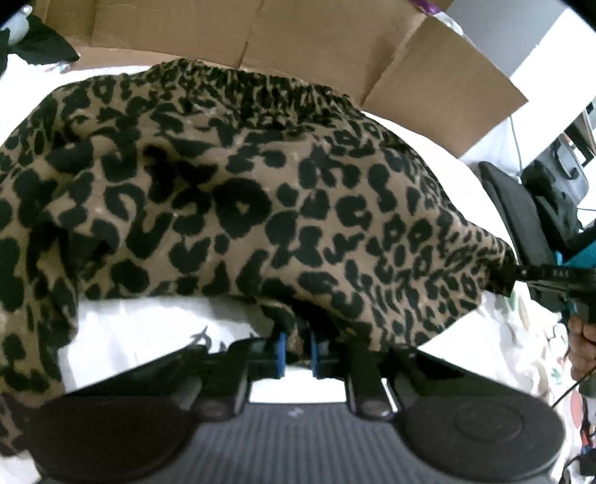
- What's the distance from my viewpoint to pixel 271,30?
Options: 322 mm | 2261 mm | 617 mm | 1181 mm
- 322 mm
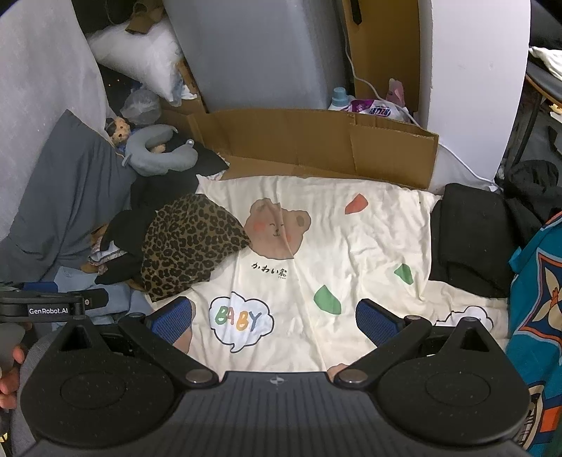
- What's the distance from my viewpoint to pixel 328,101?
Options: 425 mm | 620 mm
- 620 mm
